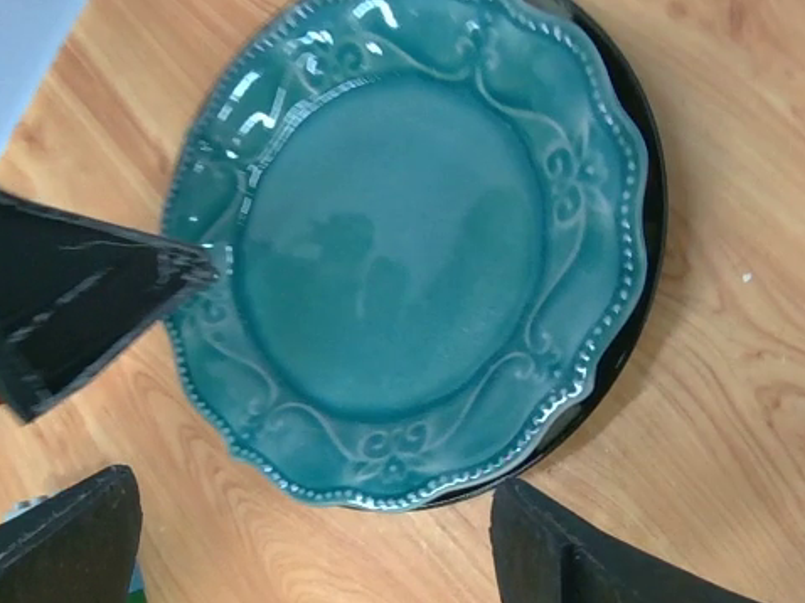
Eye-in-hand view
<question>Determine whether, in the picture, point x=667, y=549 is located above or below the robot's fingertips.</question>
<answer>below</answer>
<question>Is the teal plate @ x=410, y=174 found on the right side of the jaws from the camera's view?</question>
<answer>yes</answer>
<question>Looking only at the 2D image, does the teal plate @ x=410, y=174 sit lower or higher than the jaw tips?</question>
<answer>higher</answer>
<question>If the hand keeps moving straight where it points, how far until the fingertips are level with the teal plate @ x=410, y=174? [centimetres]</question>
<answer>16.7</answer>
